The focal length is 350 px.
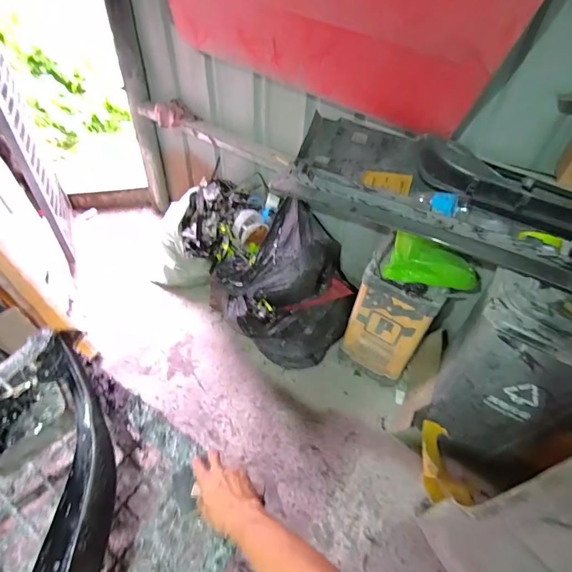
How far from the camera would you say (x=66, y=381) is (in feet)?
2.17

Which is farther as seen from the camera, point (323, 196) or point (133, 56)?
point (133, 56)

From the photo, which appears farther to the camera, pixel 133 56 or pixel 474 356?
pixel 133 56

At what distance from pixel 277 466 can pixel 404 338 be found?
0.74 meters

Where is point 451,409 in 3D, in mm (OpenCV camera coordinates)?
(629, 467, 1344)

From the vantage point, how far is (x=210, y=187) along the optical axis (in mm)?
1792

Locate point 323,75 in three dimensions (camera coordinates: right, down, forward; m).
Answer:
(0.131, -0.740, 1.245)

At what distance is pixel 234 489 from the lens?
0.53 m

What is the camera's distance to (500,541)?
1088mm

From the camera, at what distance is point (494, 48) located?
918 mm

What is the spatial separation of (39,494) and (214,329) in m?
1.32

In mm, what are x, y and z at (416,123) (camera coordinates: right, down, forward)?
(427, -534, 1161)

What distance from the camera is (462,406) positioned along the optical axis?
1.30 m

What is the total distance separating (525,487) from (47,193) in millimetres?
2603

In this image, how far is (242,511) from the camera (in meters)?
0.49

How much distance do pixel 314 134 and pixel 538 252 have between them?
0.80 metres

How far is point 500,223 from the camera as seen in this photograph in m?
1.01

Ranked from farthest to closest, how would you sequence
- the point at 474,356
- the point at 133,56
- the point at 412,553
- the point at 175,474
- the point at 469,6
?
the point at 133,56, the point at 412,553, the point at 474,356, the point at 469,6, the point at 175,474

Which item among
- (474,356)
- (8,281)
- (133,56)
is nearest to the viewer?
(474,356)

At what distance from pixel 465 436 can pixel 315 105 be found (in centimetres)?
147.9

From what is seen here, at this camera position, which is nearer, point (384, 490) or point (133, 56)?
point (384, 490)

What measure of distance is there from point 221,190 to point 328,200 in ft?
2.69

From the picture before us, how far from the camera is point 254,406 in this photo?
162.9 centimetres
